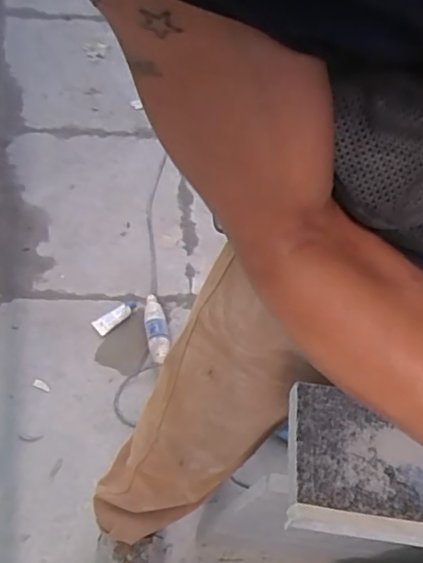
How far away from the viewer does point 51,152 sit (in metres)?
1.482

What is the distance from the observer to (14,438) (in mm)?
1084

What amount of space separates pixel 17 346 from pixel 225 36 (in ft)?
3.477

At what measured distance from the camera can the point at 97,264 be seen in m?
1.340

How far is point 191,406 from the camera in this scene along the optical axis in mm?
619

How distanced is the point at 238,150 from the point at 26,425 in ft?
3.178

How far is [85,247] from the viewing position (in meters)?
1.362

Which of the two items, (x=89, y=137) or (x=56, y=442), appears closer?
(x=56, y=442)

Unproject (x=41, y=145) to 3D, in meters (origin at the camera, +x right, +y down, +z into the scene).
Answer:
(-0.439, -0.348, 1.479)

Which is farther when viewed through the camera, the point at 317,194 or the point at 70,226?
the point at 70,226

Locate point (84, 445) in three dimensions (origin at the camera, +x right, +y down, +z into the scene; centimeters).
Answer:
(-25.8, 33.4, 110.5)

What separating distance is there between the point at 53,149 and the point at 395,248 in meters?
1.288

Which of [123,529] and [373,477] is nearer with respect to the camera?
[373,477]

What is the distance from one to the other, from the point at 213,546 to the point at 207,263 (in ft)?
2.198

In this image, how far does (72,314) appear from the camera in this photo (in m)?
1.261

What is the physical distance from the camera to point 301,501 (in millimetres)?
351

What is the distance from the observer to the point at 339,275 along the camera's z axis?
0.318m

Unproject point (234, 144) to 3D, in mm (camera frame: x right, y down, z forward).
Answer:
(11, -67, 291)

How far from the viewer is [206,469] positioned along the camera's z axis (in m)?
0.661

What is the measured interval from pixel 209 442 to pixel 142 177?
3.278 feet

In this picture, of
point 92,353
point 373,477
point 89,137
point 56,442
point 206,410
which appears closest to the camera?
point 373,477

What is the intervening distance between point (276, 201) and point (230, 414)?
34.8 centimetres

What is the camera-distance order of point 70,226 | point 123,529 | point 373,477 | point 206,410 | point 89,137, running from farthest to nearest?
point 89,137 > point 70,226 > point 123,529 > point 206,410 > point 373,477
